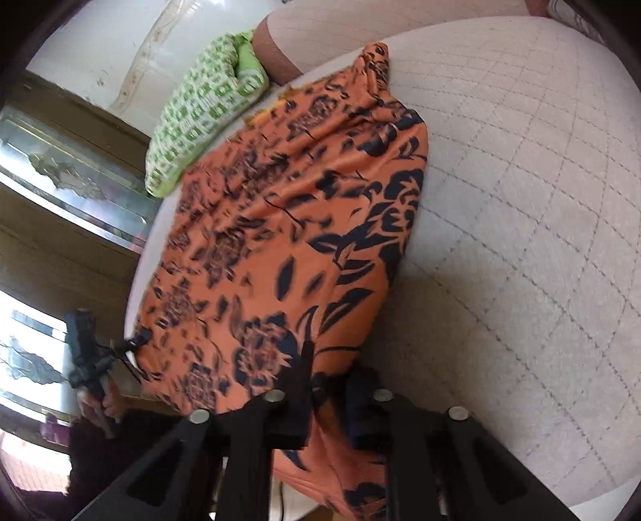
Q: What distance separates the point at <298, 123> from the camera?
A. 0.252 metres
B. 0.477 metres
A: A
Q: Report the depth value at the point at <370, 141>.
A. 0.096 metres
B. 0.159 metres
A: B
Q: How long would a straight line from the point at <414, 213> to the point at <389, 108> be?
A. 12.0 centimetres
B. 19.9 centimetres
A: A
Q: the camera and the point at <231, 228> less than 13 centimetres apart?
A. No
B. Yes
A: A
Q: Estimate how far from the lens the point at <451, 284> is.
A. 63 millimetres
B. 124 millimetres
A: B
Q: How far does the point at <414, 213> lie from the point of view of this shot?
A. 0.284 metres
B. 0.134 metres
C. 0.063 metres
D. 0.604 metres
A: B
